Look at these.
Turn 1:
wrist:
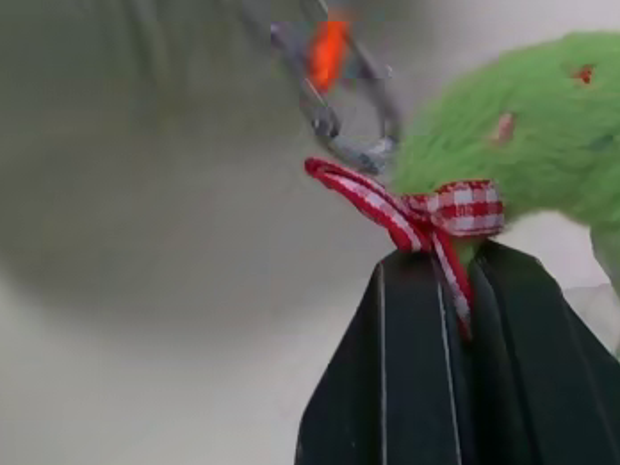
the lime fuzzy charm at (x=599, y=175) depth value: 9.6 cm
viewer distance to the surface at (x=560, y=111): 9.4 cm
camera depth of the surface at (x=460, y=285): 8.1 cm
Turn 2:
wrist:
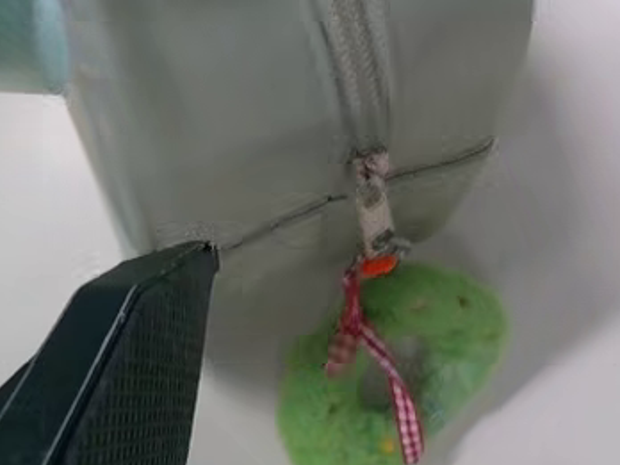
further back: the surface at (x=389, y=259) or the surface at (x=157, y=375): The surface at (x=389, y=259)
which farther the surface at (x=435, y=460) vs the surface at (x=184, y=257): The surface at (x=435, y=460)
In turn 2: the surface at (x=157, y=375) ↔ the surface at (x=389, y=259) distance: 13.8 cm
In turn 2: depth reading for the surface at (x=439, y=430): 21.0 cm
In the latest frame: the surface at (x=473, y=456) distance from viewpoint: 20.5 cm
